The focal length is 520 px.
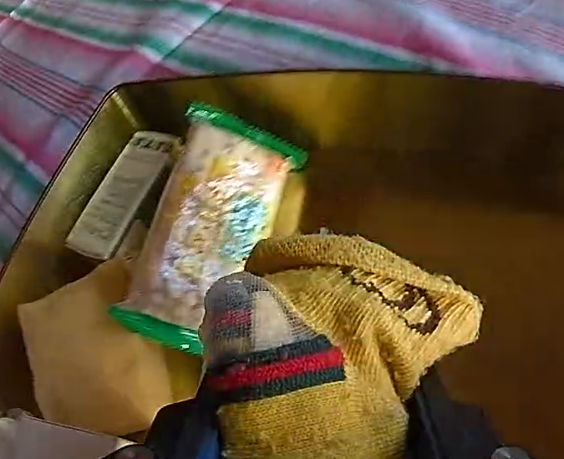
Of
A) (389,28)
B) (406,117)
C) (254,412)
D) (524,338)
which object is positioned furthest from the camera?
(389,28)

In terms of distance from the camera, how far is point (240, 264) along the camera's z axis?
0.711ft

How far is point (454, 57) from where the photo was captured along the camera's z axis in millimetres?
267

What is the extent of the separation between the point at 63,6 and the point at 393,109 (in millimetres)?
426

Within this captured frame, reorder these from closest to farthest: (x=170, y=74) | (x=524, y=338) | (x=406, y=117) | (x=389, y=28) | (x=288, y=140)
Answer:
(x=524, y=338)
(x=406, y=117)
(x=288, y=140)
(x=389, y=28)
(x=170, y=74)

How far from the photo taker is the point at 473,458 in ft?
0.257

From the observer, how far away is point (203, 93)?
0.252m

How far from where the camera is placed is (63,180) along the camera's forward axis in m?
0.241

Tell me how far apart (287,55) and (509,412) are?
0.243 m

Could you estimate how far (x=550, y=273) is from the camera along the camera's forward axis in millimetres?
191

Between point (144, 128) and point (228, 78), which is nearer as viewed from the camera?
point (228, 78)

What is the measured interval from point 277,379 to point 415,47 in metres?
0.245

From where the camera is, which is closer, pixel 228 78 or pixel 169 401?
pixel 169 401

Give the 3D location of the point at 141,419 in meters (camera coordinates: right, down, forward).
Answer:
(-0.057, 0.075, 0.189)

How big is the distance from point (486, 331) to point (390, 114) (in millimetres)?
105

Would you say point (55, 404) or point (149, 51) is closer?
point (55, 404)

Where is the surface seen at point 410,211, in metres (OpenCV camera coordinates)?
(0.058, -0.008, 0.227)

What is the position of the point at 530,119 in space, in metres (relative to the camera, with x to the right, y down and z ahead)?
(0.104, -0.047, 0.195)

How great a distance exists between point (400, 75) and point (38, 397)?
0.206m

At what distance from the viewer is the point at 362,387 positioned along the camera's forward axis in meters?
0.094

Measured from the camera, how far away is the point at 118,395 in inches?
7.46

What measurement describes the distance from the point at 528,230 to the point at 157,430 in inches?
6.96

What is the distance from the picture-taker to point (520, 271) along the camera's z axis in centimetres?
19.6
